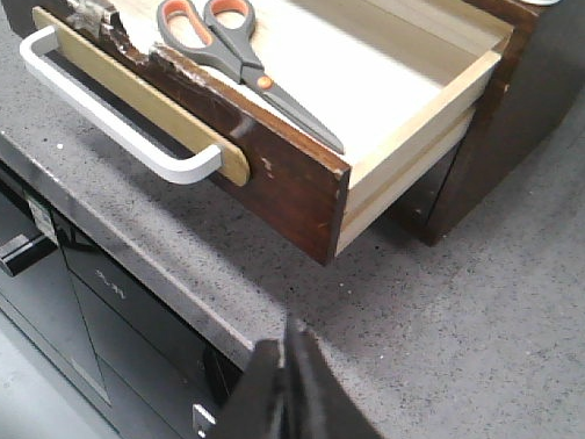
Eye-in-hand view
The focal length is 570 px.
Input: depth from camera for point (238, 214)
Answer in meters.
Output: I'd estimate 0.480 m.
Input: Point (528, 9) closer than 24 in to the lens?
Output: Yes
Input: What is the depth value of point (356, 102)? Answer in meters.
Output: Its depth is about 0.402 m.
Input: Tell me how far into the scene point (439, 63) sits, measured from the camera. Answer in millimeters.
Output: It's 430 mm away.
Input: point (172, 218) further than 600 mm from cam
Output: No
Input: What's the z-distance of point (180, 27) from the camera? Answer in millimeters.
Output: I'd estimate 441 mm.
